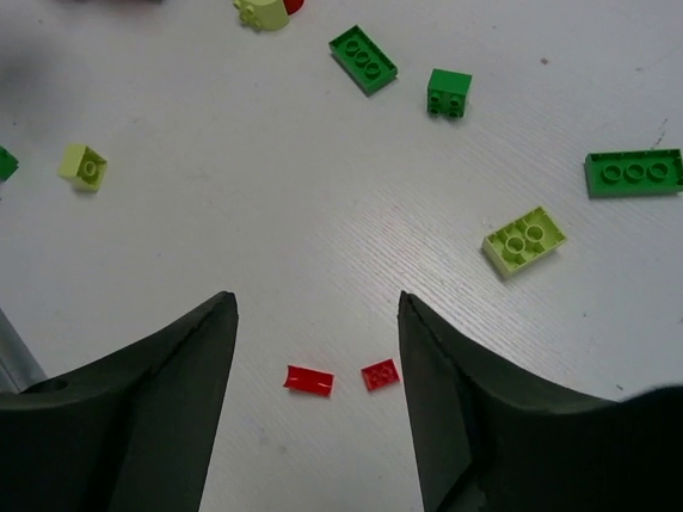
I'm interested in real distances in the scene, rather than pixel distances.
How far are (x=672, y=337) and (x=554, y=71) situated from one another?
9.00 inches

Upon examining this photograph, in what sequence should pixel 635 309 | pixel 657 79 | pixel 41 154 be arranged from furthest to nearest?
pixel 41 154
pixel 657 79
pixel 635 309

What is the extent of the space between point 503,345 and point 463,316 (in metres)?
0.033

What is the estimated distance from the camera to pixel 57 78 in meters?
0.482

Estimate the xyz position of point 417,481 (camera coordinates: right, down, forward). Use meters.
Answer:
(0.017, 0.052, 0.107)

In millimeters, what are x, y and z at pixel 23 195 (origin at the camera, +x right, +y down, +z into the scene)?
(-307, -59, 443)

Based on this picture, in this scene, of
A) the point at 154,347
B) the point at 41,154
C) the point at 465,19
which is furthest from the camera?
the point at 41,154

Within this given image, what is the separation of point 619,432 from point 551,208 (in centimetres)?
35.1

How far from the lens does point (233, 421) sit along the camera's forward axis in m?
0.347

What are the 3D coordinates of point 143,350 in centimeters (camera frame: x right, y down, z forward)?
(-4.0, 1.9, 9.5)

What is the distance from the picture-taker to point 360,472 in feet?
1.059

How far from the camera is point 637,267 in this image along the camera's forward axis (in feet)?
1.097

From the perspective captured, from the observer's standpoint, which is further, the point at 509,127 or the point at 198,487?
the point at 509,127

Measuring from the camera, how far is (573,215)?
1.157ft

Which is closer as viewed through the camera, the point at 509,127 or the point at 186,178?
the point at 509,127

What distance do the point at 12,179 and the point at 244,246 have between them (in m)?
0.259

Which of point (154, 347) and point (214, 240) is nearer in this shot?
point (154, 347)

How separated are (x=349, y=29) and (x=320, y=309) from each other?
0.881 ft

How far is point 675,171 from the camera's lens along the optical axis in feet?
1.128

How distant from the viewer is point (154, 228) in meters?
0.408

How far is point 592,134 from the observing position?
1.212ft

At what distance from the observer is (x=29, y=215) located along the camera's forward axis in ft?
1.426

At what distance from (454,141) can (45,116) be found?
1.334 feet
